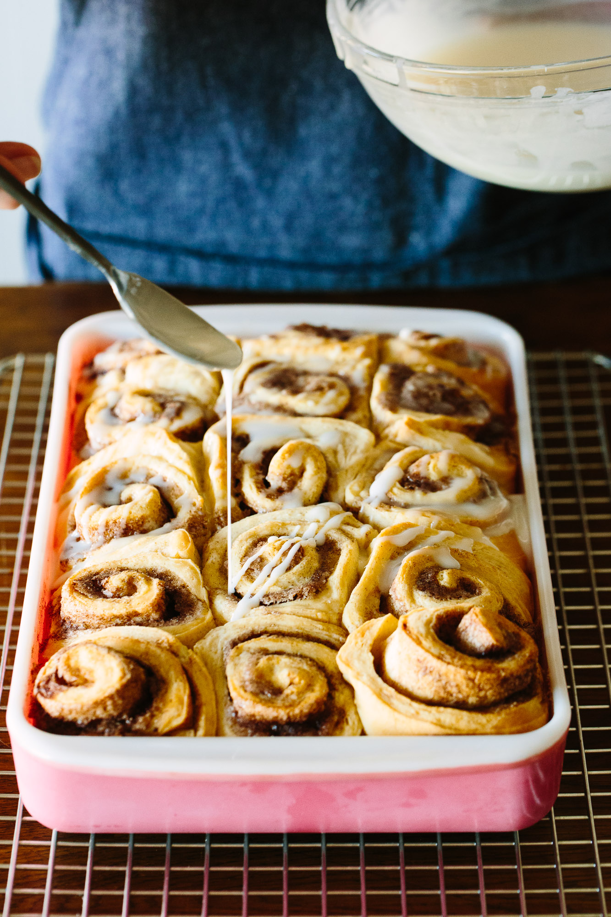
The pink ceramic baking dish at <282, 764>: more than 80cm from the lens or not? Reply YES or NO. NO
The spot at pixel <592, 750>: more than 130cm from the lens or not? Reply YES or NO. NO
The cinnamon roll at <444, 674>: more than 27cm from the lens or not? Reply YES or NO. YES
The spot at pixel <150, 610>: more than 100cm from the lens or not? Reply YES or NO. NO
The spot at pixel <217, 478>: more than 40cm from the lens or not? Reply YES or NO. YES
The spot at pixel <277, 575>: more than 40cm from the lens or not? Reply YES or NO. YES
